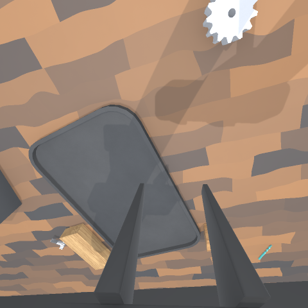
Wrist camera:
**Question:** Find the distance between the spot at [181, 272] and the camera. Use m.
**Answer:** 0.397m

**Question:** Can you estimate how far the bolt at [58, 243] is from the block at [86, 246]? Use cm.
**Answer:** 7.3cm

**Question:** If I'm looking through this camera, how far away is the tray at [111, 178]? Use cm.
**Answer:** 27.3cm

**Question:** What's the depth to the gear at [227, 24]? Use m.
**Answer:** 0.147m

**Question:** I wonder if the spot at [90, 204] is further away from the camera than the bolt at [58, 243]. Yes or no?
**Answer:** no

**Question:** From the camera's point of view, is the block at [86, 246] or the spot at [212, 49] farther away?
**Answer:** the block at [86, 246]

